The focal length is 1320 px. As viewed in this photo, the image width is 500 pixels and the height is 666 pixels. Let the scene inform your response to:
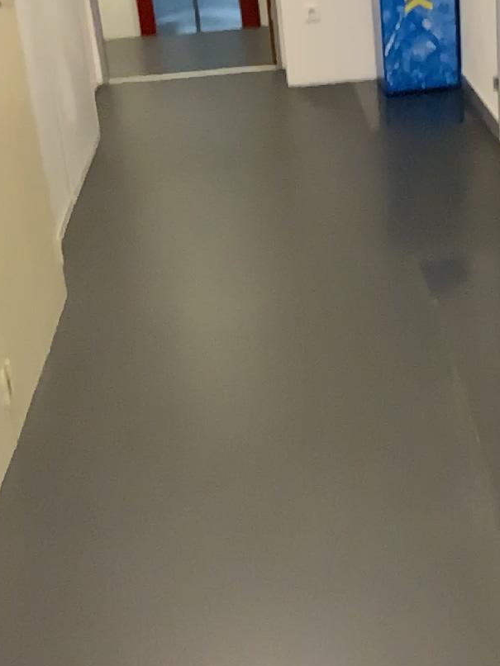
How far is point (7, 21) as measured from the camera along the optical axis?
3673 millimetres

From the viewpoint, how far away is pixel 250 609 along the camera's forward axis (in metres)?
2.52

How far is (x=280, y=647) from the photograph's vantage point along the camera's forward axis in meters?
2.40

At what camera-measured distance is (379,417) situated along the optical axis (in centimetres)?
320

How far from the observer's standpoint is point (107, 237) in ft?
15.3

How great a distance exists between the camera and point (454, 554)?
2.62m

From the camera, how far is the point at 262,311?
12.8 ft

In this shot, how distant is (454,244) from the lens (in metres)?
4.34

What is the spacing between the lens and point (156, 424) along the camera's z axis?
10.8 ft
